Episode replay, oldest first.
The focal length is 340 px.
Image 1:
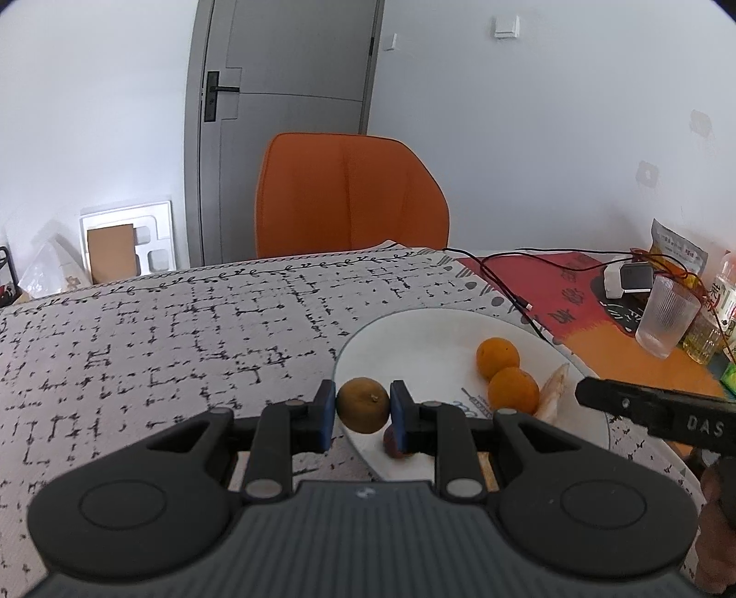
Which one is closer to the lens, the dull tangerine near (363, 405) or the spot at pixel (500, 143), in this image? the dull tangerine near (363, 405)
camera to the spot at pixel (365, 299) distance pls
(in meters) 0.369 m
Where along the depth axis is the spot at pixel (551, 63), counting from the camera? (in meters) 0.665 m
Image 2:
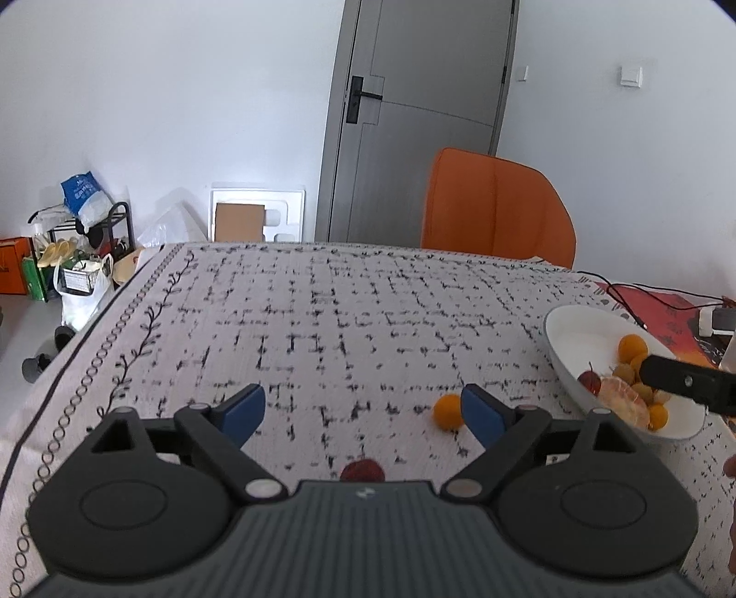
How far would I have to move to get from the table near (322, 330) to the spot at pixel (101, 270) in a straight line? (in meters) 1.408 m
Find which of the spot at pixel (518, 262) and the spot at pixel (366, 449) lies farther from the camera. the spot at pixel (518, 262)
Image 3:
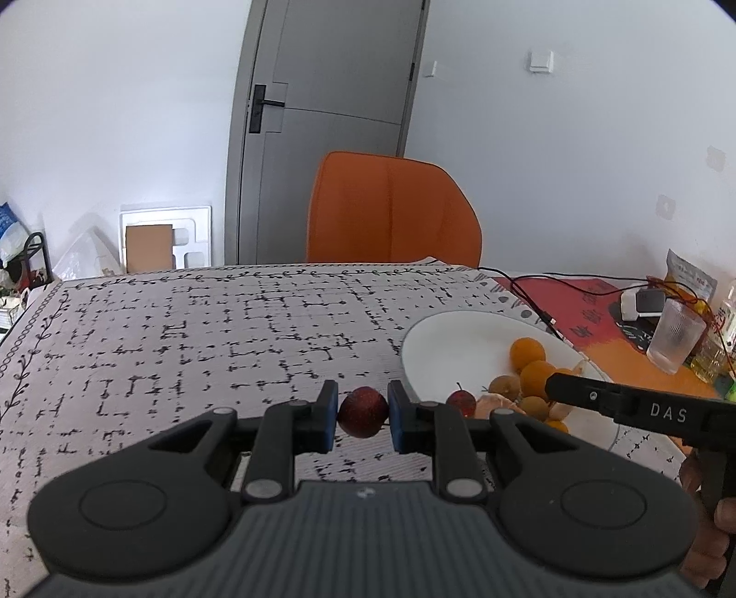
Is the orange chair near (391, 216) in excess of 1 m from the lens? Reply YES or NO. NO
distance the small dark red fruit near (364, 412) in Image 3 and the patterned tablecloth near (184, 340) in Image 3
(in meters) 0.235 m
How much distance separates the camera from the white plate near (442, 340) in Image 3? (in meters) 0.315 m
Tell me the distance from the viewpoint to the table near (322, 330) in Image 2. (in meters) 0.294 m
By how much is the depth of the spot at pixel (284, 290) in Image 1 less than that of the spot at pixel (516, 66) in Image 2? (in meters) 0.941 m
